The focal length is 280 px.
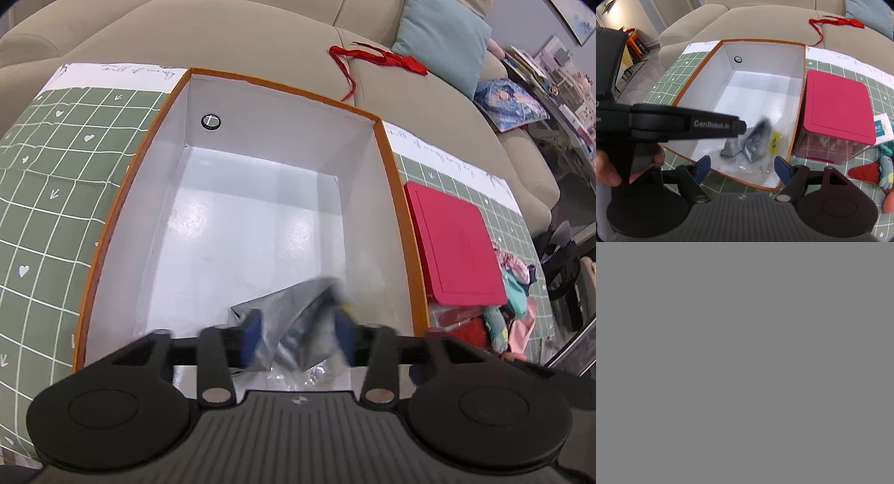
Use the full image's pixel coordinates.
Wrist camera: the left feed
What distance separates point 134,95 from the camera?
323 mm

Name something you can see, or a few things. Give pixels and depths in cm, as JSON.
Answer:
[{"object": "printed cushion", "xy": [510, 104], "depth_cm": 78.8}]

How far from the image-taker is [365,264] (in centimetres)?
26.9

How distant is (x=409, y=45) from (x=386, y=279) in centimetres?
98.1

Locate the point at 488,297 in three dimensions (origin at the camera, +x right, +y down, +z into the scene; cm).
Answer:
(17.2, 4.5, 20.7)

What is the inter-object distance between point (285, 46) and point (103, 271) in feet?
2.136

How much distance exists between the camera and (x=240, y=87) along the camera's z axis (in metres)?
0.241

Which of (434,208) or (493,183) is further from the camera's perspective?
(493,183)

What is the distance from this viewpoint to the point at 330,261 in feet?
1.005

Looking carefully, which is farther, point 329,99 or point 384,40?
point 384,40

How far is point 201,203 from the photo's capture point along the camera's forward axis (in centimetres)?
28.3

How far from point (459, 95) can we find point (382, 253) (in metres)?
0.996

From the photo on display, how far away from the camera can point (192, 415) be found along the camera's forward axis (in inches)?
2.01

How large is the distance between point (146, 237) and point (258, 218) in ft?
0.406

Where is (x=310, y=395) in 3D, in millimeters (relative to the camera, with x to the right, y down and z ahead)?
(3, 34, 58)

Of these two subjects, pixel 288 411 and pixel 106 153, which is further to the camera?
pixel 106 153

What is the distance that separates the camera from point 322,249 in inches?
12.18

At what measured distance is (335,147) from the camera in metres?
0.319
